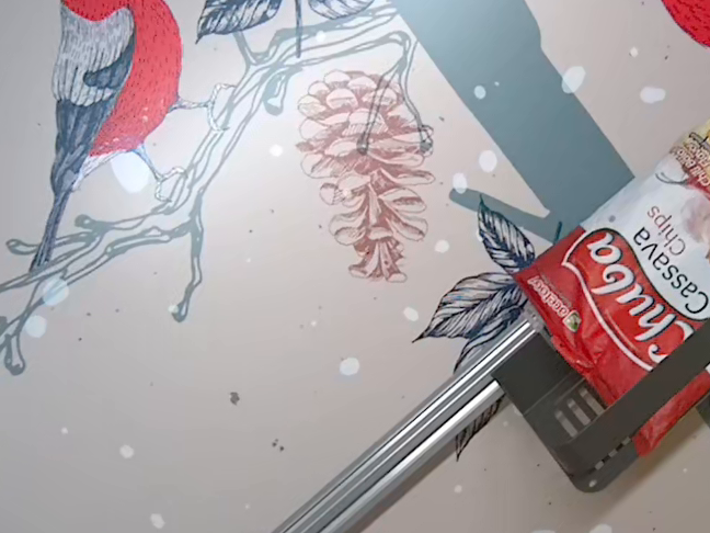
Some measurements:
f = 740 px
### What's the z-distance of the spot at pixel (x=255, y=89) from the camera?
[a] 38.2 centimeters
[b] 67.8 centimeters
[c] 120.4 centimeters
[b]

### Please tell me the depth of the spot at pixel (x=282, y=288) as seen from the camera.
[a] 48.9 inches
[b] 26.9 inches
[b]

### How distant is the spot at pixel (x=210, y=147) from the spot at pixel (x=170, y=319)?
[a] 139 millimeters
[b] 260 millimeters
[a]

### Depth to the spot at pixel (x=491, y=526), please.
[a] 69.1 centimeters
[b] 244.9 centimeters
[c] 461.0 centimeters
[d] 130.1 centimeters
[a]

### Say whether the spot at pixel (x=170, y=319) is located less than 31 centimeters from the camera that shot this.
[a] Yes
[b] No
[b]

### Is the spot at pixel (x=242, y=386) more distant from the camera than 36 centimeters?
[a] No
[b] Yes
[b]

